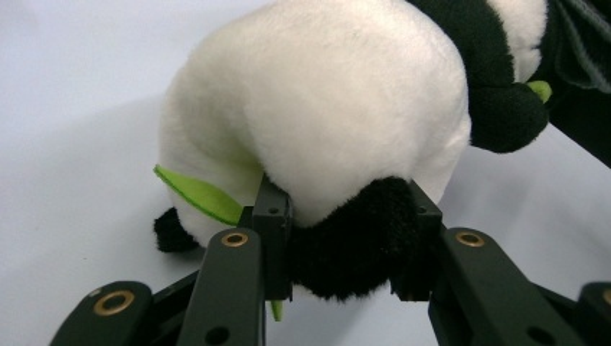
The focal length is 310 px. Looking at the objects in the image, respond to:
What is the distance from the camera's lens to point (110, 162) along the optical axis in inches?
6.61

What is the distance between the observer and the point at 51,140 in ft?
0.533

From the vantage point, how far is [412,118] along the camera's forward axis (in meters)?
0.096

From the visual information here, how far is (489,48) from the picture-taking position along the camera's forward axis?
14.3cm

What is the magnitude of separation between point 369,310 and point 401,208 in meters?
0.120

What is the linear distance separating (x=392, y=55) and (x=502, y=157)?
11.31 inches

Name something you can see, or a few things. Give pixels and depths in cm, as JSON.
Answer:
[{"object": "green felt leaf", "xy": [198, 195], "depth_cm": 10.9}]

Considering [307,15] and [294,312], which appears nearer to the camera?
[307,15]

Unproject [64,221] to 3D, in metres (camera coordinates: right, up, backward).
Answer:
(-0.112, -0.022, -0.144)

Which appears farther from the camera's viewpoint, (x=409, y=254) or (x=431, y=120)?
(x=431, y=120)

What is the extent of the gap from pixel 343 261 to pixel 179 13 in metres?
0.268

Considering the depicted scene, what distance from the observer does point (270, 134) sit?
86 millimetres

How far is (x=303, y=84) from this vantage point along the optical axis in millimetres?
95

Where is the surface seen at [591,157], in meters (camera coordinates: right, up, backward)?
(0.377, 0.020, -0.410)

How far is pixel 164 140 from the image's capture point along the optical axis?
106 mm

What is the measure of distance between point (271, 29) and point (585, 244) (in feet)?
1.177

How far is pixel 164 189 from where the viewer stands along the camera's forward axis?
0.171 metres

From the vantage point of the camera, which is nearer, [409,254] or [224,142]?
[409,254]
